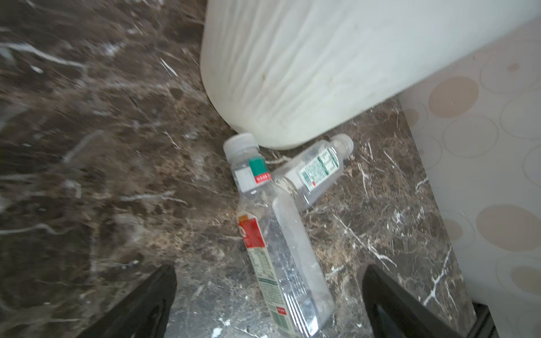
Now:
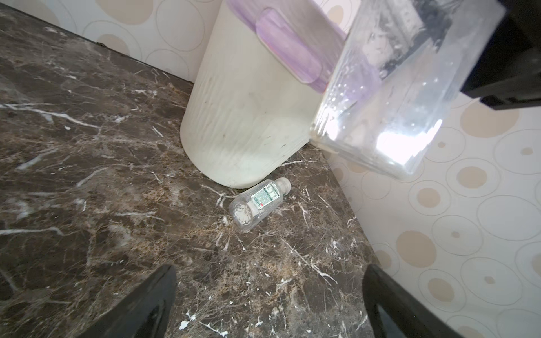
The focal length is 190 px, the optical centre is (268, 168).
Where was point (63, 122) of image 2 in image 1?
[29, 59]
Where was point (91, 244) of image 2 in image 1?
[95, 243]
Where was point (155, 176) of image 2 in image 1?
[171, 138]
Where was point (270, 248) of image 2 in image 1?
[319, 229]
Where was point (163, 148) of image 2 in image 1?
[179, 94]
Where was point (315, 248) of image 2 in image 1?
[374, 224]
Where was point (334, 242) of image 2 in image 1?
[397, 214]
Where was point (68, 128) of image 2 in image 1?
[38, 70]
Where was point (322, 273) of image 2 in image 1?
[380, 255]
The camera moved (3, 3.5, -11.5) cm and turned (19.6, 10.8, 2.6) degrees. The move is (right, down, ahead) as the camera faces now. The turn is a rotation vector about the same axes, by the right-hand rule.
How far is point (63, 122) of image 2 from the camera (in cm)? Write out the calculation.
Match in image 1: (29, 59)
Lens distortion: small, but non-square pixels can throw off triangulation
Depth ≈ 27.1 cm
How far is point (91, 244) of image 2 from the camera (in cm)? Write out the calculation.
Match in image 1: (95, 243)
Lens distortion: small
With the camera's turn undone = (95, 243) rotated by (-19.6, -10.8, -2.6) degrees = (-50, 389)
Disparity in y = 389 - 244 = 145 px
Pixels from centre = 389 - 168 = 221 px
Depth = (focal length × move down - pixels from centre × move ahead) / disparity = (190 × 3.5 - 221 × (-11.5)) / 145 = (665 - (-2541.5)) / 145 = 3206.5 / 145 = 22.1 cm
